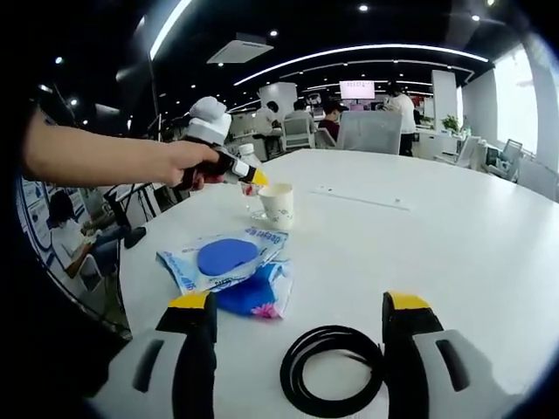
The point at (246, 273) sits 25.7 centimeters from the camera.
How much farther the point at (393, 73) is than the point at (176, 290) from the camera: 349.8 centimeters.
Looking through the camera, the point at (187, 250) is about 26.6 centimeters away.
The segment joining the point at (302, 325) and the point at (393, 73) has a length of 633.0 centimeters.
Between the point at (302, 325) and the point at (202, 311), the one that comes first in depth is the point at (202, 311).
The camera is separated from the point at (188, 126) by 22.8 centimeters.
